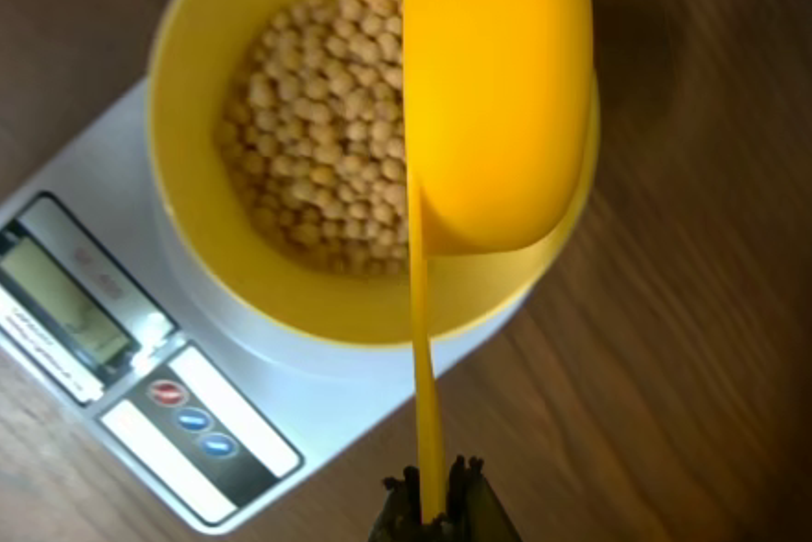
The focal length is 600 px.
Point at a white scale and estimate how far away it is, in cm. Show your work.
Pixel: (225, 402)
Edges: (34, 177), (322, 468)
Size in pixels = sqrt((322 - 34)**2 + (468 - 177)**2) = 409 px
Real size ~ 15.2 cm
Distance = focal length * real size / size in pixels = 600 * 15.2 / 409 = 22.3 cm
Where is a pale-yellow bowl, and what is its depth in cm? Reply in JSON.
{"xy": [347, 310], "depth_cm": 18.3}
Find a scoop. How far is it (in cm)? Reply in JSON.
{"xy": [498, 78], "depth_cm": 9.8}
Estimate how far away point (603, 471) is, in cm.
28.4
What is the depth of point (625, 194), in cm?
25.4
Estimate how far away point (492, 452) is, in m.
0.275
